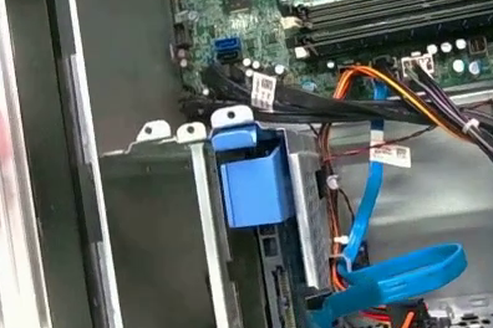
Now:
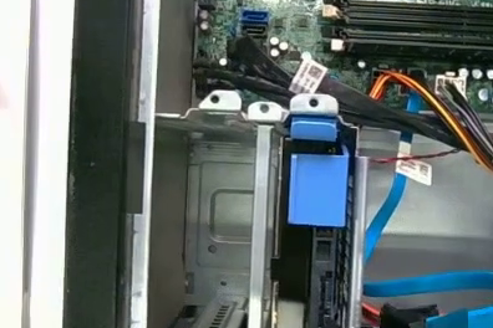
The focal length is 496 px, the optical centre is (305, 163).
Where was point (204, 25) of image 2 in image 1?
[183, 62]
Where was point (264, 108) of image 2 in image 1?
[190, 129]
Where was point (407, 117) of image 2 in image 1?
[369, 106]
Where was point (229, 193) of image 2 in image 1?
hidden
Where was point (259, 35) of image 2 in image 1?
[233, 60]
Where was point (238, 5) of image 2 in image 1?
[211, 37]
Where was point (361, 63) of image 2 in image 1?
[330, 64]
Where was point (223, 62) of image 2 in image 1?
[206, 92]
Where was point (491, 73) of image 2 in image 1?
[460, 43]
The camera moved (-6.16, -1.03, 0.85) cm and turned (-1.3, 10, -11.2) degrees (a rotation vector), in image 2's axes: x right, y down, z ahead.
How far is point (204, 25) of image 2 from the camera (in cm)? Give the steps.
Match in image 1: (183, 62)
Lens distortion: small
With the camera's turn undone = (183, 62) rotated by (1.3, -10, 11.2) degrees = (111, 12)
Shift in x = 111 - 204 = -93 px
Pixels from centre = 111 - 305 = -194 px
Depth = (focal length * move right - pixels from centre * move ahead) / shift = (496 * (-6.16) - (-194) * 0.85) / (-93) = (-3055.36 - (-164.9)) / (-93) = -2890.46 / (-93) = 31.1 cm
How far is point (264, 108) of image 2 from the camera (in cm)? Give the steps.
Match in image 1: (190, 129)
Lens distortion: small
With the camera's turn undone = (190, 129) rotated by (1.3, -10, 11.2) degrees = (105, 84)
Shift in x = 105 - 264 = -159 px
Pixels from centre = 105 - 305 = -200 px
Depth = (focal length * move right - pixels from centre * move ahead) / shift = (496 * (-6.16) - (-200) * 0.85) / (-159) = (-3055.36 - (-170)) / (-159) = -2885.36 / (-159) = 18.1 cm
